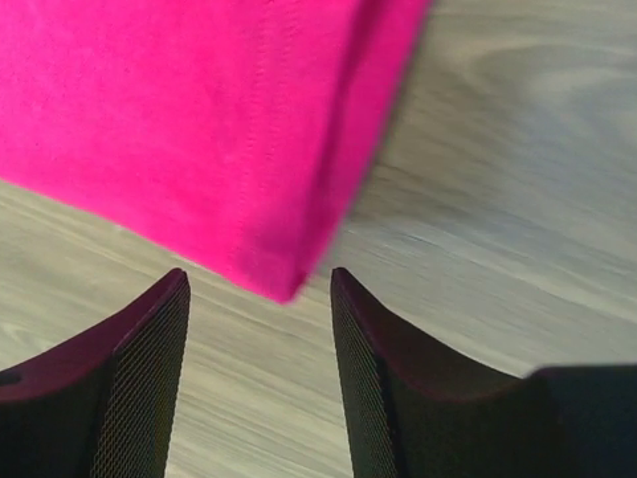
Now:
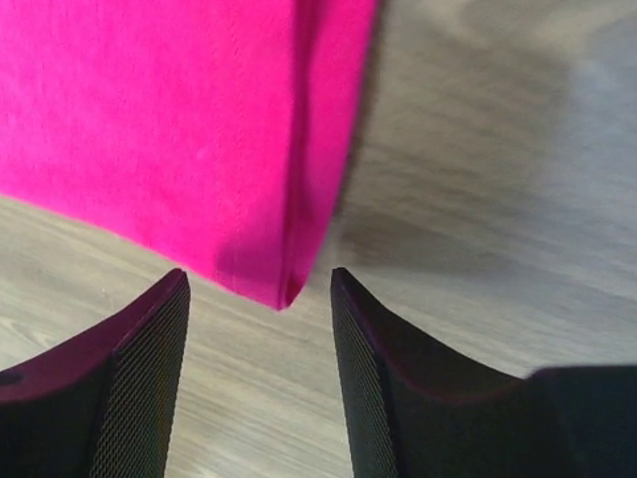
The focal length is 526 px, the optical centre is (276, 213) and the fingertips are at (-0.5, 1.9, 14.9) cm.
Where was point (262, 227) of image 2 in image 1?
[278, 228]
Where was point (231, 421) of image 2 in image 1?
[201, 412]
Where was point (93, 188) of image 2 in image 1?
[110, 182]
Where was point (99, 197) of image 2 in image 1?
[115, 192]
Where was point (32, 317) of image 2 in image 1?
[4, 307]
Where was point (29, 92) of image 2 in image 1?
[61, 86]
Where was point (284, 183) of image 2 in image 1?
[304, 190]
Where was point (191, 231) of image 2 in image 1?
[205, 228]
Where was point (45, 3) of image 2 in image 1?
[97, 6]
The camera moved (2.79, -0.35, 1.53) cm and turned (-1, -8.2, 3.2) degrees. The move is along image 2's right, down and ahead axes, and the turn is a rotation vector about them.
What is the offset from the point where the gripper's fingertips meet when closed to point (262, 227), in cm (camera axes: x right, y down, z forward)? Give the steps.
In image 1: (278, 228)
Lens distortion: small
Corrected for the turn = (278, 228) rotated by (1, 8.2, -3.2) degrees = (354, 217)
Shift in x = 354 − 262 = 92 px
Pixels from centre = 354 − 276 = 78 px
Depth = (focal length × move right − pixels from centre × move ahead) / shift = (526 × 2.79 − 78 × 1.53) / 92 = (1467.54 − 119.34) / 92 = 1348.2 / 92 = 14.7 cm
Right of the camera = (x − centre x) × depth / focal length = (262 − 276) × 14.7 / 526 = -0.4 cm
Down from the camera = (y − centre y) × depth / focal length = (227 − 213) × 14.7 / 526 = 0.4 cm
Offset = (right, down, depth) − fingertips = (-0.4, 0.4, 14.7) − (-0.5, 1.9, 14.9) = (0.1, -1.5, -0.2) cm
Between the fingers? maybe
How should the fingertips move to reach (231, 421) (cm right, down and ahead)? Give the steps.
In image 1: (201, 412)
Lens distortion: small
Corrected for the turn = (201, 412) rotated by (1, 8.2, -3.2) degrees = (288, 402)
Shift in x = 288 − 231 = 57 px
Pixels from centre = 288 − 276 = 12 px
Depth = (focal length × move right − pixels from centre × move ahead) / shift = (526 × 2.79 − 12 × 1.53) / 57 = (1467.54 − 18.36) / 57 = 1449.18 / 57 = 25.4 cm
Right of the camera = (x − centre x) × depth / focal length = (231 − 276) × 25.4 / 526 = -2.2 cm
Down from the camera = (y − centre y) × depth / focal length = (421 − 213) × 25.4 / 526 = 10.0 cm
Offset = (right, down, depth) − fingertips = (-2.2, 10.0, 25.4) − (-0.5, 1.9, 14.9) = (-1.7, 8.1, 10.5) cm
Between the fingers? no
